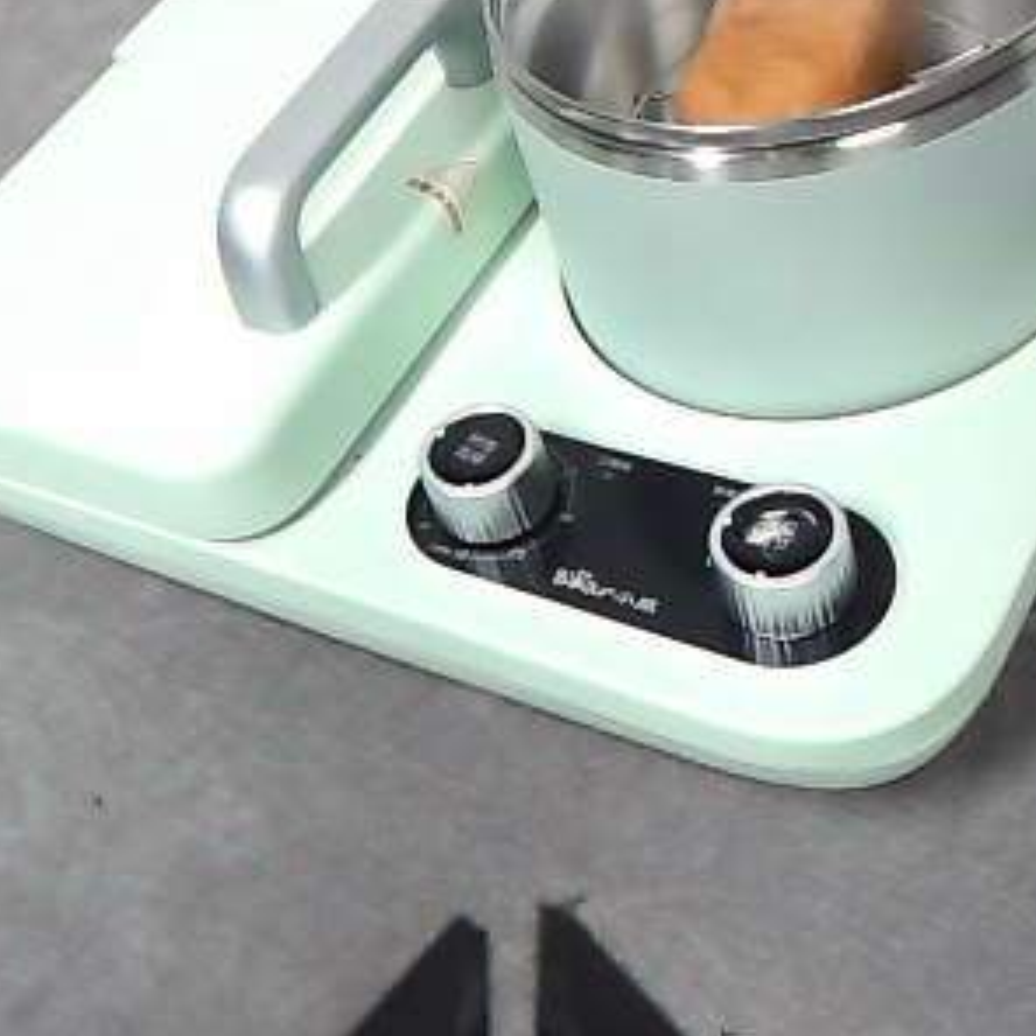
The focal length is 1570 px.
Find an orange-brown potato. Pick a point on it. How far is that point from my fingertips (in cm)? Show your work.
Where the fingertips would meet: pixel (516, 968), depth ≈ 12.3 cm
Orange-brown potato: pixel (813, 19), depth ≈ 37.7 cm
Forward = object depth - fingertip depth = 37.7 - 12.3 = 25.4 cm
Right of the fingertips ≈ 7.3 cm
Down from the fingertips ≈ -16.6 cm
Straight-line distance = sqrt(forward^2 + right^2 + down^2) = sqrt(25.4^2 + 7.3^2 + (-16.6)^2) = 31.2 cm
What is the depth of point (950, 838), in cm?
39.0
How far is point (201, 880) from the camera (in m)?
0.44
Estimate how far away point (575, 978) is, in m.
0.11
